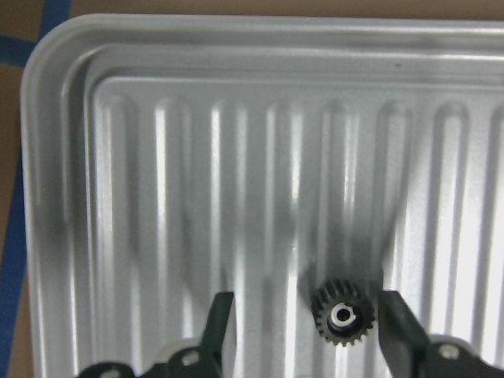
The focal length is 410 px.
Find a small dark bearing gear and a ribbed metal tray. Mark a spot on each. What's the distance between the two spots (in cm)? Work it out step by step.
Small dark bearing gear: pixel (341, 309), depth ~ 14.8 cm
Ribbed metal tray: pixel (257, 157), depth ~ 15.1 cm
Difference in the image plane ~ 6.2 cm
Depth difference = 15.1 - 14.8 = 0.3 cm
Straight-line distance = sqrt(difference in the image plane**2 + depth difference**2) = sqrt(6.2**2 + 0.3**2) = 6.2 cm
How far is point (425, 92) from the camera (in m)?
0.15
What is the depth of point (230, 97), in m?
0.15
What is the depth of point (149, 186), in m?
0.15
